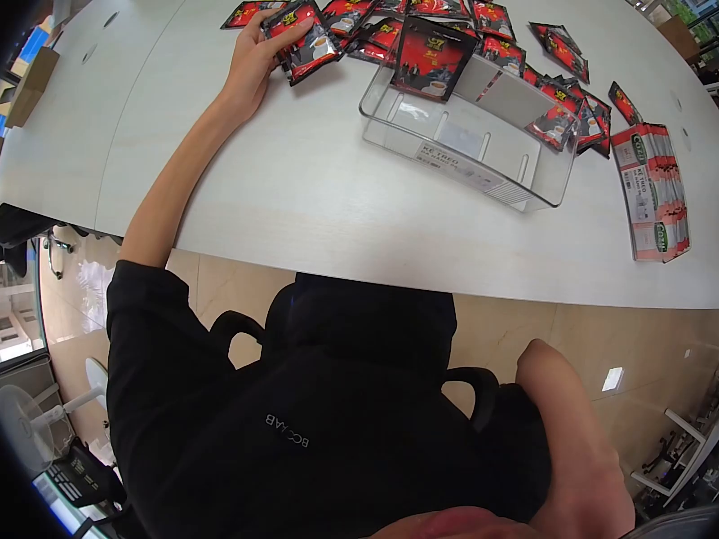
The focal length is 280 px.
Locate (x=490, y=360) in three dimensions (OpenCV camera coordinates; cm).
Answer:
(51.6, 37.7, 98.1)

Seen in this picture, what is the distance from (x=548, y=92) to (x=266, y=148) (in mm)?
362

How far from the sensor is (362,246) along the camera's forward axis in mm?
281

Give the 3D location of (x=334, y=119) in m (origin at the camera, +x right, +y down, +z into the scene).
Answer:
(-0.031, -0.164, 0.271)

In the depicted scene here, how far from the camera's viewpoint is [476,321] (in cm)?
104.7

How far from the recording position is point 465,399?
0.54 m

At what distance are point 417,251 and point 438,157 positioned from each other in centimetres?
9.8

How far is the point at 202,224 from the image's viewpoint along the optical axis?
279mm

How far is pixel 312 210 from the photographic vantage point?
10.96 inches

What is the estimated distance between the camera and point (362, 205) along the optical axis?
0.913 feet

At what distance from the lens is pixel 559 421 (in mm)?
159

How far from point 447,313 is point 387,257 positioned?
32.3 cm

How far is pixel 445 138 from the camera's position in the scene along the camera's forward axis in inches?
10.59

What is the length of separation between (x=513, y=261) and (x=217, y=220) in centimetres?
34.0

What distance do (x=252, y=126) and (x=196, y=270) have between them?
0.96m

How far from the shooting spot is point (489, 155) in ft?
0.88

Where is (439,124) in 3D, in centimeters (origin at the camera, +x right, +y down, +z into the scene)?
(8.7, -16.1, 26.8)

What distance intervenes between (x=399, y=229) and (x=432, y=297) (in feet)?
0.87

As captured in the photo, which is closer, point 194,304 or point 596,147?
point 596,147
